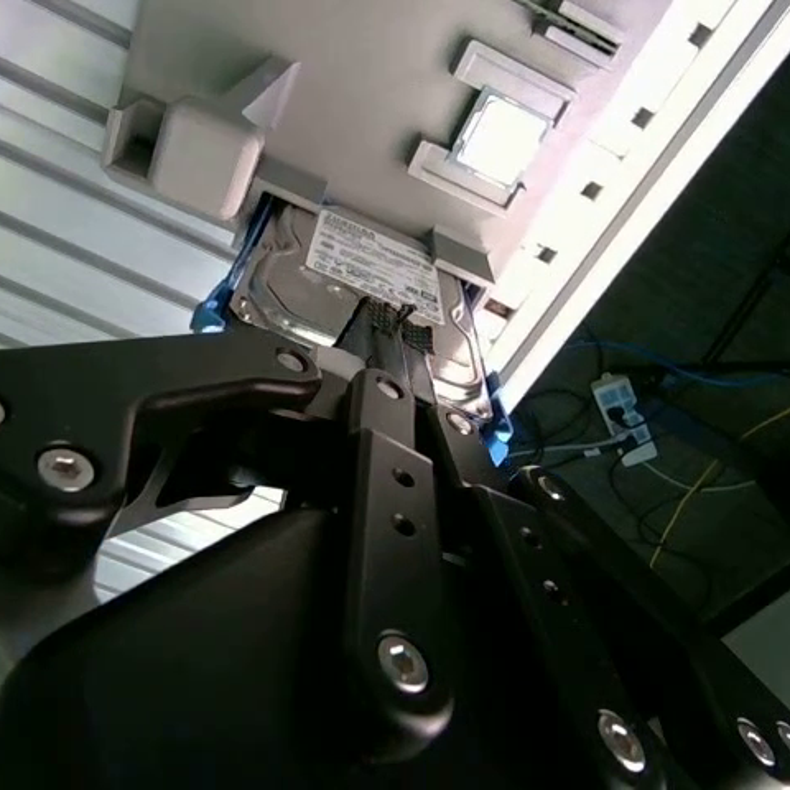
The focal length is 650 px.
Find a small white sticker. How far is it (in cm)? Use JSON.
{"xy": [353, 254], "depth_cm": 28.3}
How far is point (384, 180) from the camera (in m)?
0.33
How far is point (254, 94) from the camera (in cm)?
23.0
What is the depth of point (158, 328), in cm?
39.4
